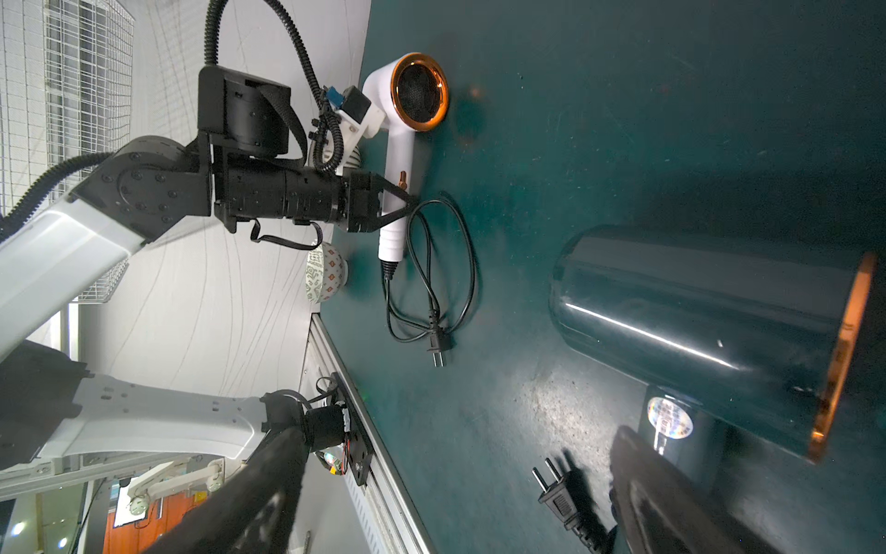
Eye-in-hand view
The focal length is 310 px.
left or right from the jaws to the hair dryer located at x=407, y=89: Left
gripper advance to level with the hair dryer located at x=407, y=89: 342 millimetres
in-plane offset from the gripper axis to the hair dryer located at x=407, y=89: Left by 56 millimetres, up by 101 millimetres
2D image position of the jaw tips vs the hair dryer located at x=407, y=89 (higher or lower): Lower
